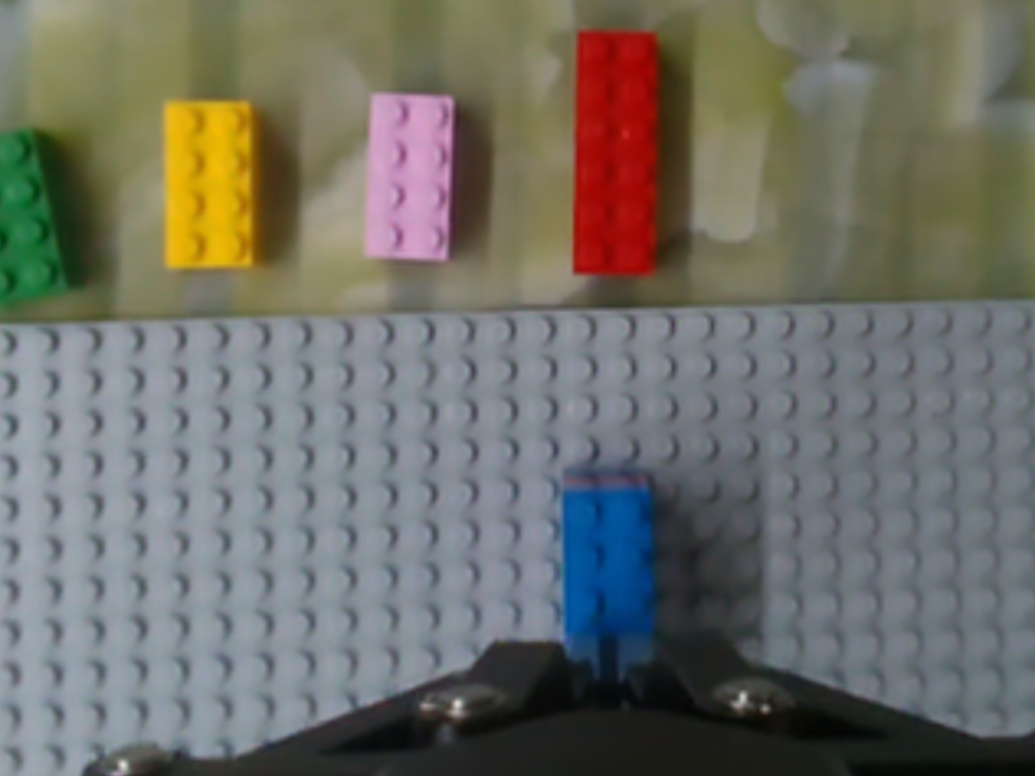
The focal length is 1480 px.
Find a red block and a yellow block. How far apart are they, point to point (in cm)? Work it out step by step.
Red block: at (617, 54), depth ≈ 28.3 cm
Yellow block: at (211, 132), depth ≈ 27.8 cm
Offset across the image ≈ 7.8 cm
Depth offset = 28.3 - 27.8 = 0.5 cm
Distance = √(offset across the image² + depth offset²) = √(7.8² + 0.5²) = 7.8 cm
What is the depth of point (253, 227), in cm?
28.0
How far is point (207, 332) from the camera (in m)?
0.284
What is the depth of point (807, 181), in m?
0.295
